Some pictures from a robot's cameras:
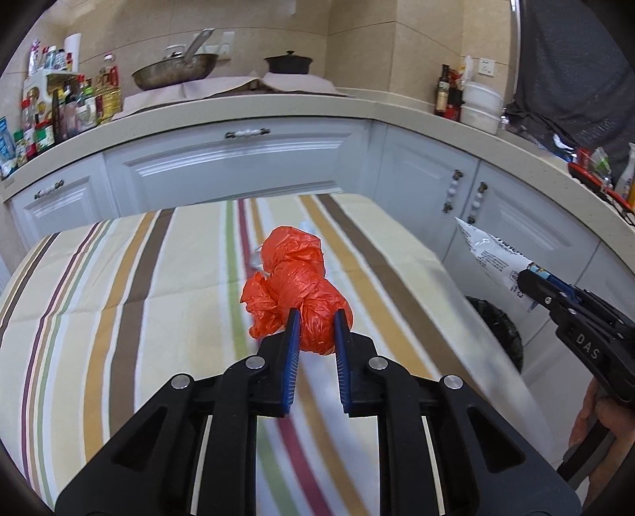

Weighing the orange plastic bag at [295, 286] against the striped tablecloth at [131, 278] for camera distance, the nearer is the orange plastic bag.
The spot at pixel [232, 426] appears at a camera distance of 4.9 cm.
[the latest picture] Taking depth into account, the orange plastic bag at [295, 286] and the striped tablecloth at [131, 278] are 24.4 cm apart.
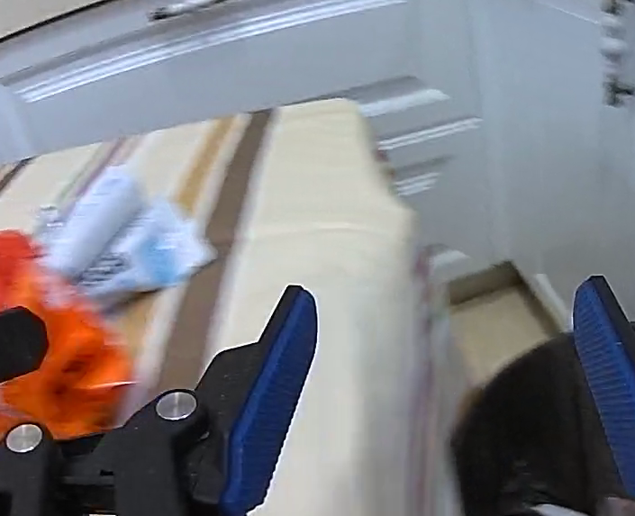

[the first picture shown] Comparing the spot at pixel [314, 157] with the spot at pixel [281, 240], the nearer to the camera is the spot at pixel [281, 240].
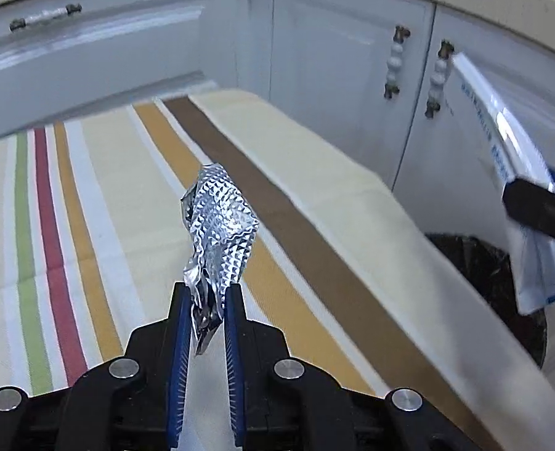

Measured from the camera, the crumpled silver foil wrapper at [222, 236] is 13.4 cm away.
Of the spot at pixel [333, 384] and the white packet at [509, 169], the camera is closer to the spot at pixel [333, 384].
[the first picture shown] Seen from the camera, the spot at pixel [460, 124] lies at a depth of 43.3 cm.
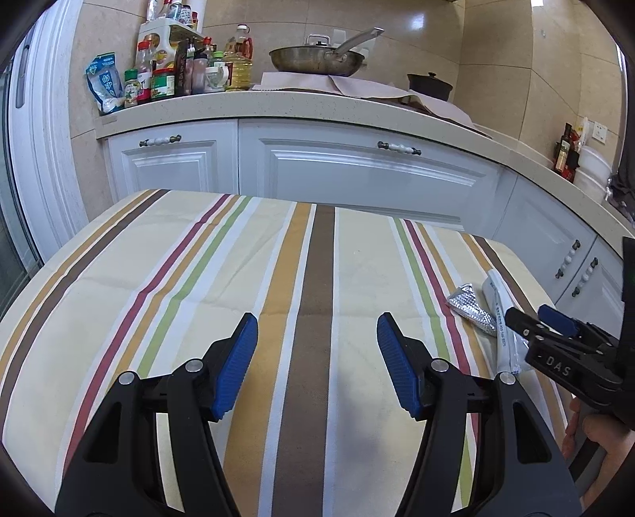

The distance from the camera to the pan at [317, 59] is 53.7 cm.
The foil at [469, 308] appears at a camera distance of 21.5 cm.
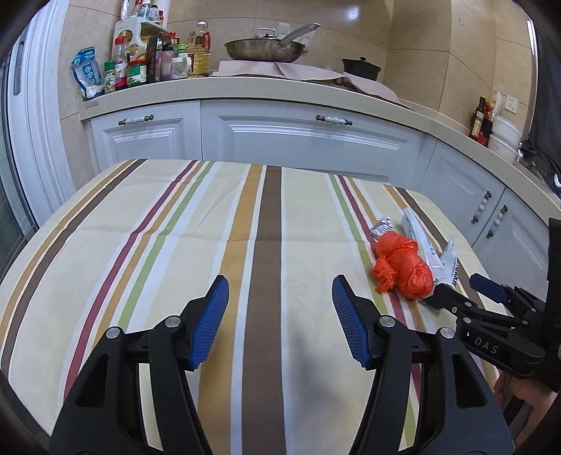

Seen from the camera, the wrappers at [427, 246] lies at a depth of 22.7 cm.
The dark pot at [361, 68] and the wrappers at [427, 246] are 85.2 cm apart.
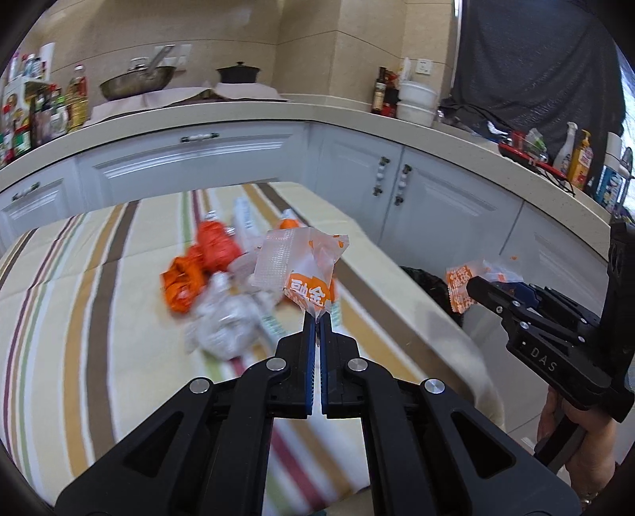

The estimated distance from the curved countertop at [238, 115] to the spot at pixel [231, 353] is 69.4 cm.
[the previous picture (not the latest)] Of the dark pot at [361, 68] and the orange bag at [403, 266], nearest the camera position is the orange bag.
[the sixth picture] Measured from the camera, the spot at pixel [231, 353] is 17.0 cm away.
